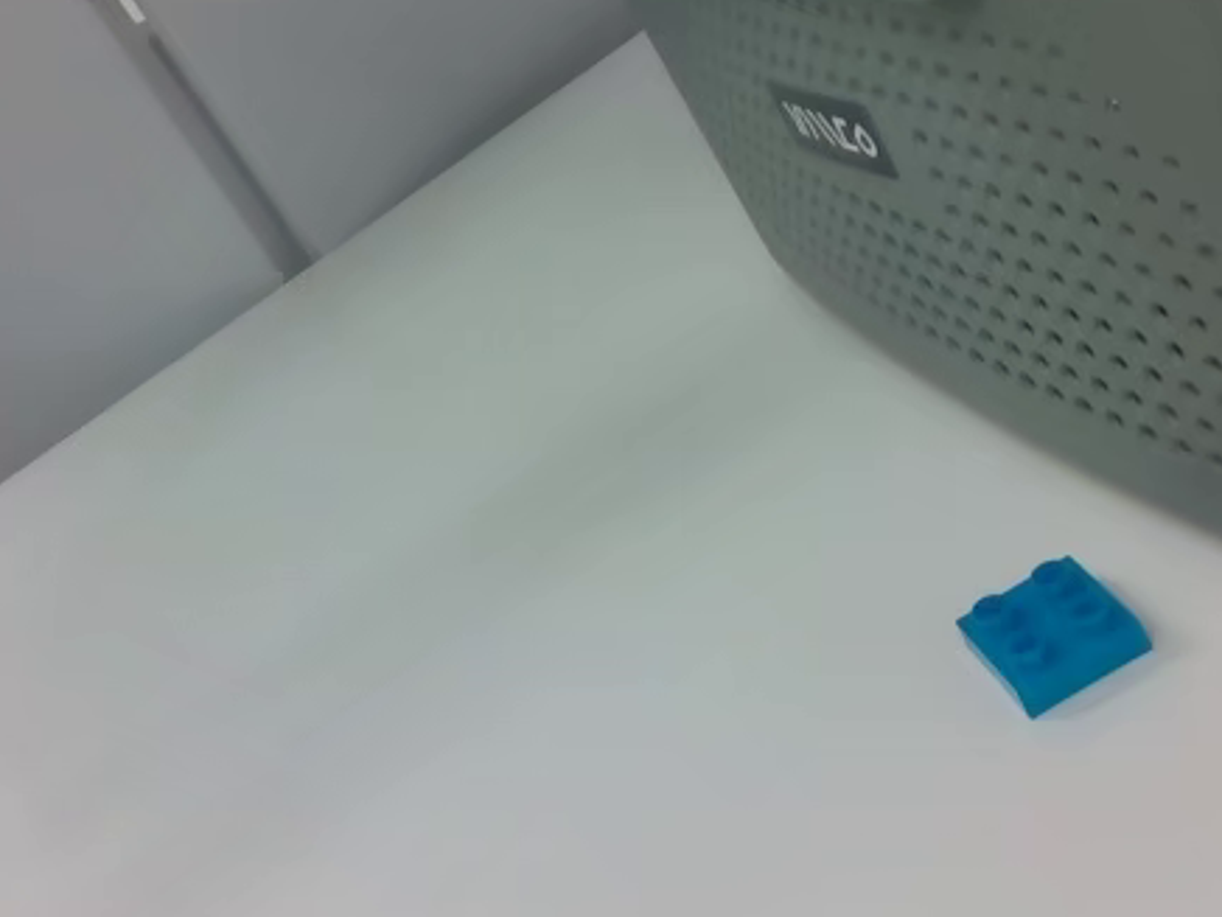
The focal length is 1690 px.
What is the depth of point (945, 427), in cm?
47.5
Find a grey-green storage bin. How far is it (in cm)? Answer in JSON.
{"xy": [1007, 35], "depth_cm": 30.8}
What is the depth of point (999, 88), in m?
0.326
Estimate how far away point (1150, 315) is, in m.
0.336
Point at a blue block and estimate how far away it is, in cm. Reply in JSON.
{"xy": [1052, 632], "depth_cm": 38.5}
